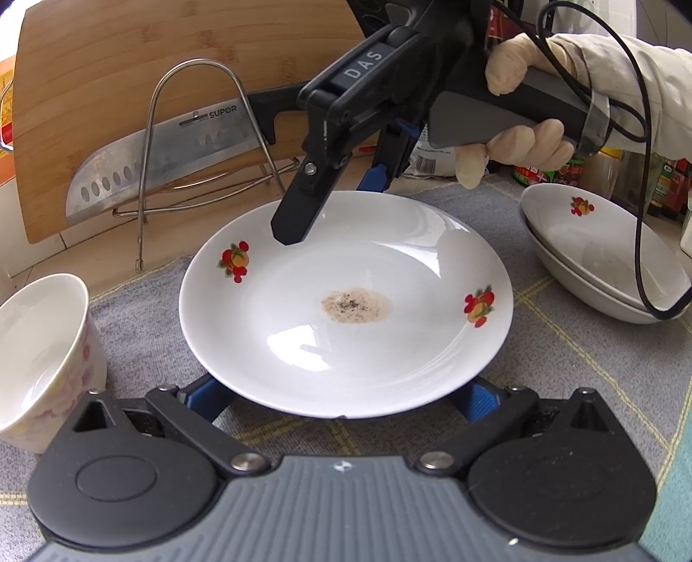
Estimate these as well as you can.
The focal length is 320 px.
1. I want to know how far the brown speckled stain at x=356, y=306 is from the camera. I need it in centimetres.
18.0 centimetres
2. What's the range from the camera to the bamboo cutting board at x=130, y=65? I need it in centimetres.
16.7 centimetres
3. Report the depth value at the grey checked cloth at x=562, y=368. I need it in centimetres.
14.8 centimetres
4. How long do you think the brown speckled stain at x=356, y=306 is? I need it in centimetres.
3.9 centimetres
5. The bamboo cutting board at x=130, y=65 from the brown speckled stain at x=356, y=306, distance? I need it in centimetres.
25.9 centimetres
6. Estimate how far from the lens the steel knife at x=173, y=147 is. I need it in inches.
7.9 inches
